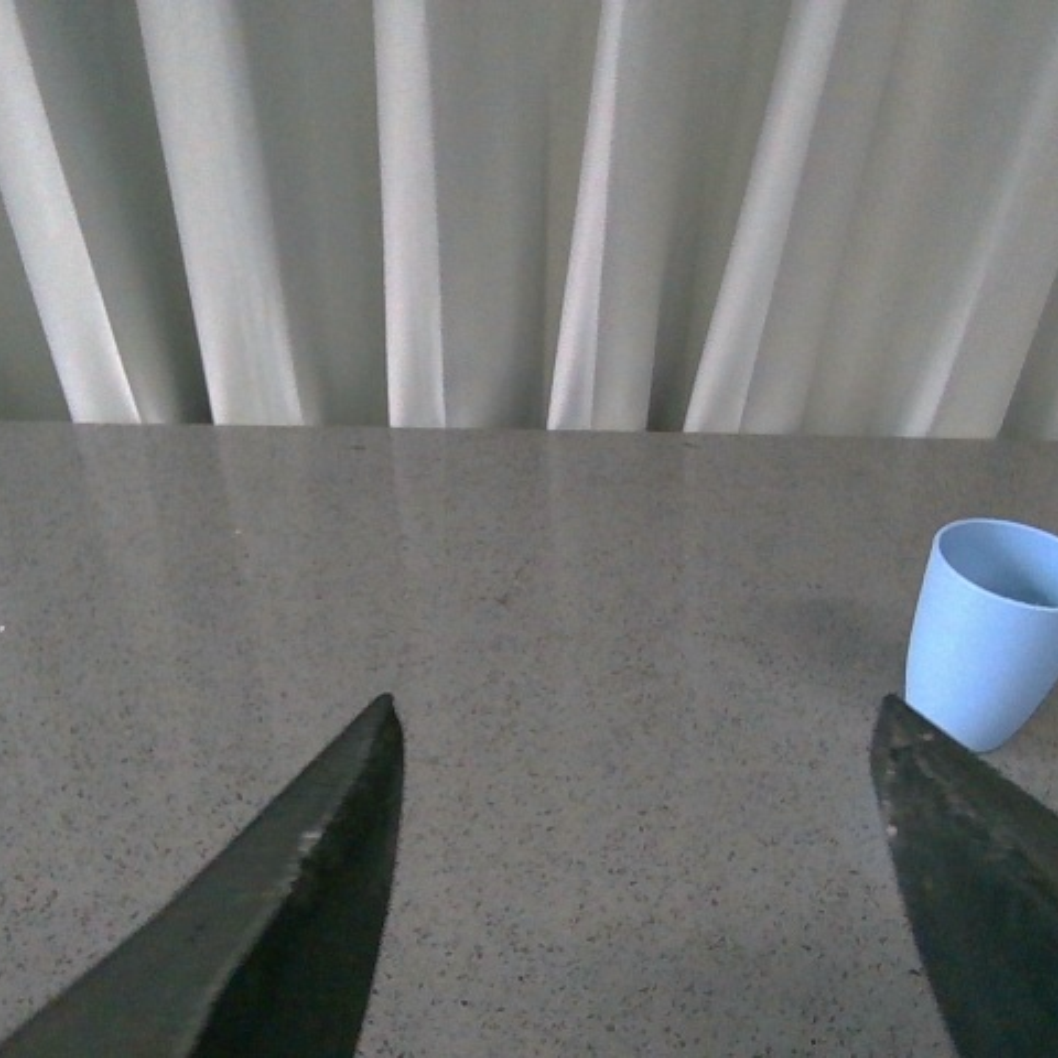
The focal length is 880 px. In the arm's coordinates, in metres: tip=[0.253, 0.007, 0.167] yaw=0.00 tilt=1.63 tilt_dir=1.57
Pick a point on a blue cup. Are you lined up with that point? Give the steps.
Blue cup: at (992, 611)
Where the gripper would land if lowered straight down: below the picture
Offset right in the picture ≈ 0.195 m
Offset up in the picture ≈ 0.250 m
Picture right, in the arm's axes = (cos(yaw), sin(yaw)) = (cos(0.00), sin(0.00)) = (1.000, 0.000)
Picture up, in the arm's axes = (-sin(yaw), cos(yaw)) = (0.000, 1.000)
Move = offset right × picture right + offset up × picture up = 0.195 × (1.000, 0.000) + 0.250 × (0.000, 1.000) = (0.195, 0.250) m
New position = tip + move = (0.253, 0.007) + (0.195, 0.250) = (0.448, 0.257) m
Length of the move = √(0.195² + 0.250²) = 0.317 m
Lined up (within 0.02 m)? 0.317 ≥ 0.02, so no
